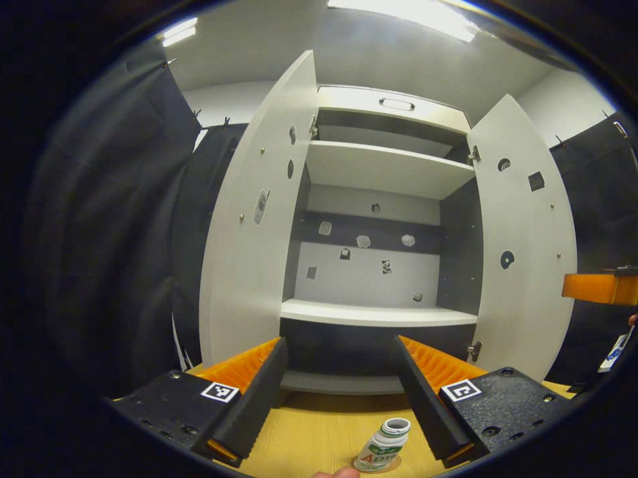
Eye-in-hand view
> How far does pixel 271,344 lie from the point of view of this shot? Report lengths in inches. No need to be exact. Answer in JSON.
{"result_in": 5}
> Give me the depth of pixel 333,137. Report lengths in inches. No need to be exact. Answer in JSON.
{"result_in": 26}
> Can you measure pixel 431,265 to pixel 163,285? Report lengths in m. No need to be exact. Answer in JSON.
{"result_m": 1.11}
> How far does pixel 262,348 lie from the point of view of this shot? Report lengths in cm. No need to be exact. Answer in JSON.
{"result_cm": 13}
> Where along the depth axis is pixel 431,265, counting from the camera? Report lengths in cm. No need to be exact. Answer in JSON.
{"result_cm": 66}
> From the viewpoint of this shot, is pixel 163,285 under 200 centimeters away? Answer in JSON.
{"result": true}
